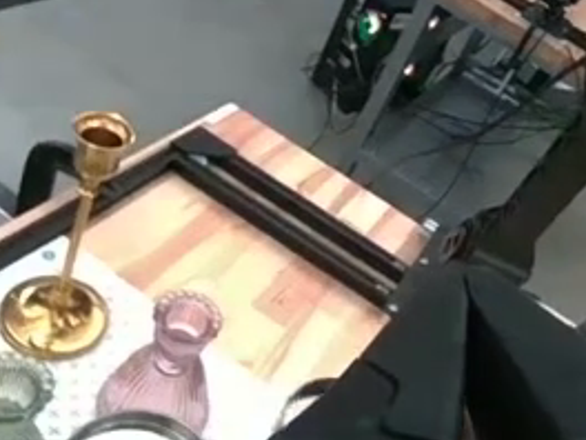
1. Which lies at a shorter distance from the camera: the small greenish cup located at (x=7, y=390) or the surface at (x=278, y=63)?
the small greenish cup located at (x=7, y=390)
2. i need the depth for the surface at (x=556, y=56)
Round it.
181 centimetres
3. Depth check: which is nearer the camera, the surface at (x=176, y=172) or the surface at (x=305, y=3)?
the surface at (x=176, y=172)
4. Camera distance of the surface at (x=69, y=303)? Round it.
51 centimetres
